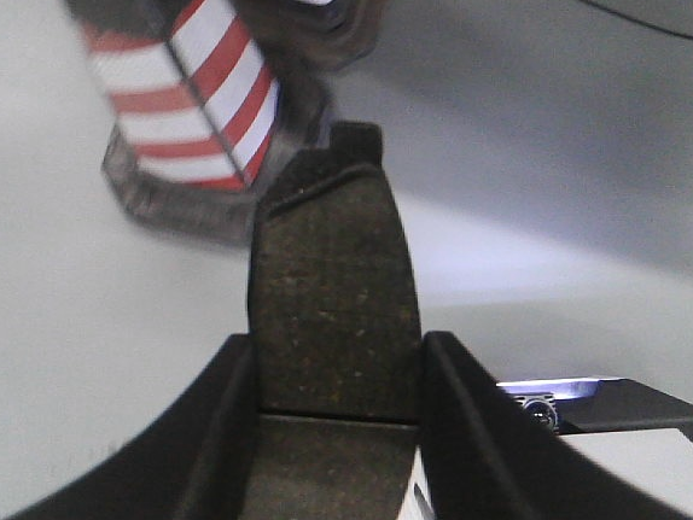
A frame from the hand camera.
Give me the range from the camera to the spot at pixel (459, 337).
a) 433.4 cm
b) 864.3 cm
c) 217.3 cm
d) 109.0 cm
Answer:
d
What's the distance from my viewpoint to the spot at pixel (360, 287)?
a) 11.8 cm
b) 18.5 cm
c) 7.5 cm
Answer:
a
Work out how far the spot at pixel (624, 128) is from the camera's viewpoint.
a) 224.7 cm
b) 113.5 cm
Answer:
b
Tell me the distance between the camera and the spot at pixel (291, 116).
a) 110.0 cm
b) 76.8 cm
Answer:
a
